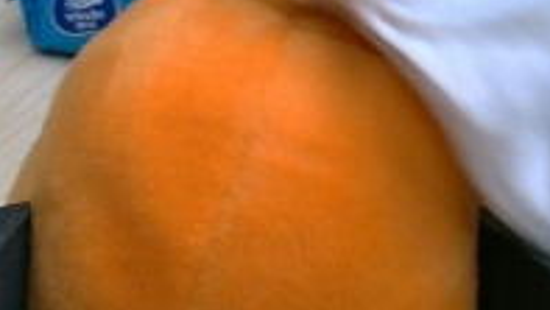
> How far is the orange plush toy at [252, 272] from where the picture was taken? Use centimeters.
approximately 7.6 cm
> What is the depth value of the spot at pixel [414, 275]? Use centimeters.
approximately 8.1 cm
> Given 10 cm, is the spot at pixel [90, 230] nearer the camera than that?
yes
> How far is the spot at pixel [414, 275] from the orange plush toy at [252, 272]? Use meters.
approximately 0.021 m
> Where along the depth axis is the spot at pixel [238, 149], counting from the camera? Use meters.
approximately 0.078 m
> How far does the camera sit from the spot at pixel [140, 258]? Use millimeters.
approximately 77 mm
